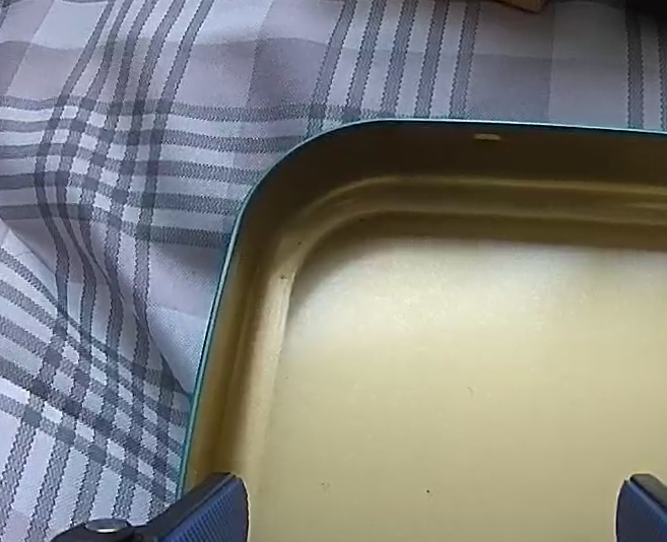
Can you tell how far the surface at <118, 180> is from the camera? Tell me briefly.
9.7 inches or so.
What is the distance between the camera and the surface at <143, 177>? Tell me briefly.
Around 9.6 inches.
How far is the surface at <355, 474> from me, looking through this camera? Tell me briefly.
7.5 inches or so.
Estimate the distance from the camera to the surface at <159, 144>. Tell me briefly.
That's 9.6 inches.
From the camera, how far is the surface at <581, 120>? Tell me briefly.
8.6 inches from the camera.
